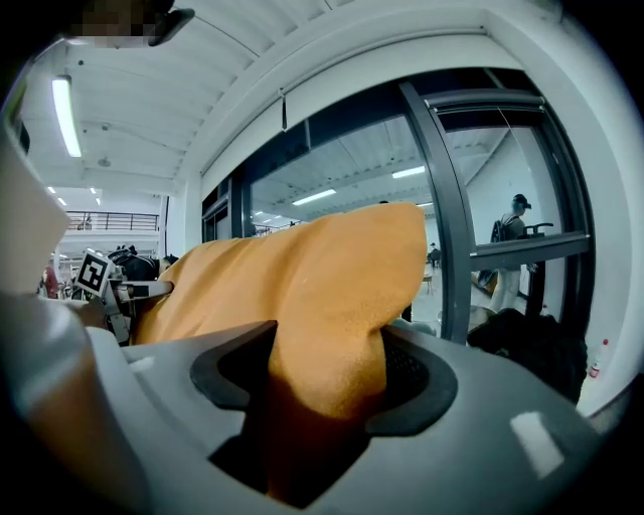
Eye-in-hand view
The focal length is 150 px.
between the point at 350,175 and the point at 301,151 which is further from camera point at 350,175
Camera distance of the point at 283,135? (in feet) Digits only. 3.2
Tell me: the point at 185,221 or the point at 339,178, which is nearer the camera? point at 185,221
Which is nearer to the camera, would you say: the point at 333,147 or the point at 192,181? point at 192,181
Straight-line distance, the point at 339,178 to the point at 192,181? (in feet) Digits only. 9.5
